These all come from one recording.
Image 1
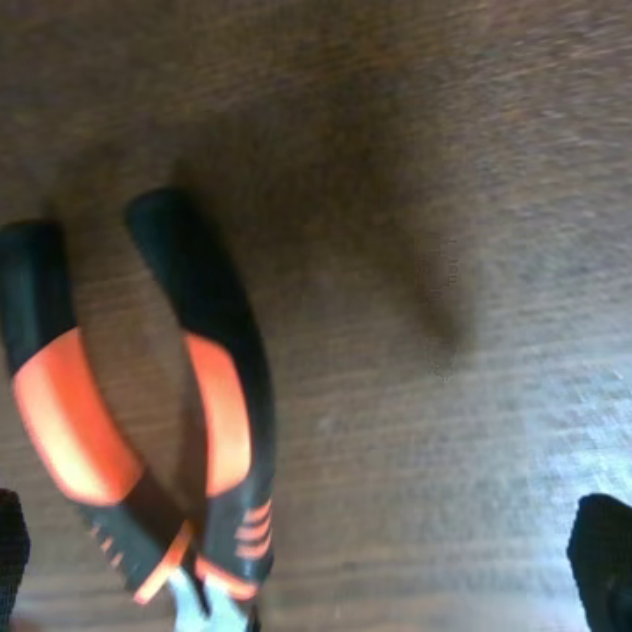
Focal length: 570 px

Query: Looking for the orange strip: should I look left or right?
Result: left
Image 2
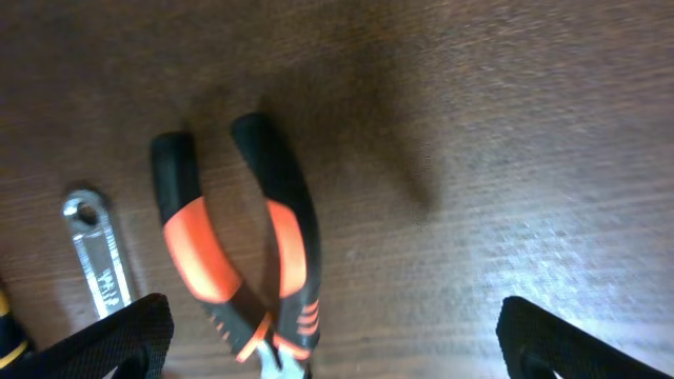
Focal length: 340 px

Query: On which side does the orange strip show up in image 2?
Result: left
